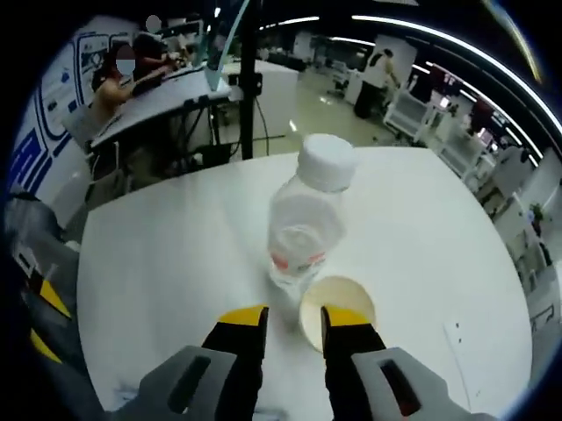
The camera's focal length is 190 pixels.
> quick check: the point at <313, 155> or the point at <222, 156> closer to cam?
A) the point at <222, 156> B) the point at <313, 155>
B) the point at <313, 155>
> What's the distance to the paper cup at <337, 291> from the camera position?
A) 631 millimetres B) 147 millimetres C) 1306 millimetres D) 305 millimetres
B) 147 millimetres
> Is the point at <275, 212> farther from the camera than the point at <367, 72>, or is it the other way around?
A) the point at <275, 212> B) the point at <367, 72>
B) the point at <367, 72>
